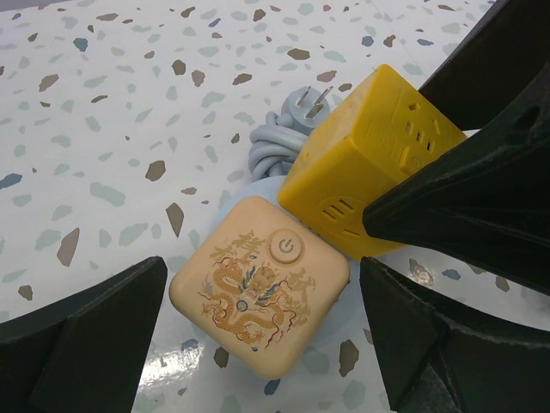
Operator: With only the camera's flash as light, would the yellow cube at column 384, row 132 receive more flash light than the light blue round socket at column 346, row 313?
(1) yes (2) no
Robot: (1) yes
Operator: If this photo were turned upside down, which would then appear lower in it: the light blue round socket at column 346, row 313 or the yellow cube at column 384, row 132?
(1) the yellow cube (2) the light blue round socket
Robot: (1) the yellow cube
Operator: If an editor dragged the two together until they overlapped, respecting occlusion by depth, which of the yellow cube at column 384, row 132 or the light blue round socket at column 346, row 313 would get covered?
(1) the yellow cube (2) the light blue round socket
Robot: (2) the light blue round socket
